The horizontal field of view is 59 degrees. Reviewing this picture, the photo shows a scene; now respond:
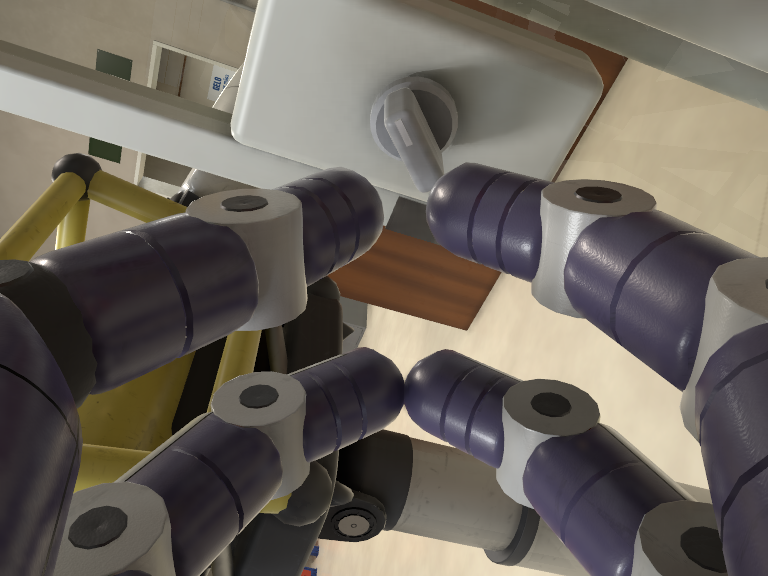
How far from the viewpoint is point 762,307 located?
105 millimetres

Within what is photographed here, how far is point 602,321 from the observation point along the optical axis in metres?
0.141

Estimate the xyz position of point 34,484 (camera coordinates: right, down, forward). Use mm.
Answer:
(-42, 24, 82)

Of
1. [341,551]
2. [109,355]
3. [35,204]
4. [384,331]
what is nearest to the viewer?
[109,355]

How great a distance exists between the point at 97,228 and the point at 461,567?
4.553m

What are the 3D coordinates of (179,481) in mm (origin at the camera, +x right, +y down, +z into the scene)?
(-47, 44, 156)

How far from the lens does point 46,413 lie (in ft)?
0.301

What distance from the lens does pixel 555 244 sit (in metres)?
0.154

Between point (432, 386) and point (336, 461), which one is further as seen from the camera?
point (336, 461)

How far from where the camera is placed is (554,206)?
0.498ft

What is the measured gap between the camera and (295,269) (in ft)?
0.507

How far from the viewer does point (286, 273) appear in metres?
0.152

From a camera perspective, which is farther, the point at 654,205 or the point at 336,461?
the point at 336,461

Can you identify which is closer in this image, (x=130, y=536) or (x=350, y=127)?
(x=130, y=536)

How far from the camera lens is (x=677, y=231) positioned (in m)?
0.134

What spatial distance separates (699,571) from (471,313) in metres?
3.152

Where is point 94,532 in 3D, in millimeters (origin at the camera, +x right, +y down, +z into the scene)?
(-60, 51, 141)

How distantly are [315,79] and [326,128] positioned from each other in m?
0.018

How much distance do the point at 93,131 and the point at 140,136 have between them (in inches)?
0.67

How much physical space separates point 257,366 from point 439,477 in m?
0.230

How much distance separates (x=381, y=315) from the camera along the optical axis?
530.8cm

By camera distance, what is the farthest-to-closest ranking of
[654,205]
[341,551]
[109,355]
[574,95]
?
[341,551] → [574,95] → [654,205] → [109,355]

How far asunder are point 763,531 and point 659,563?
6.6 centimetres
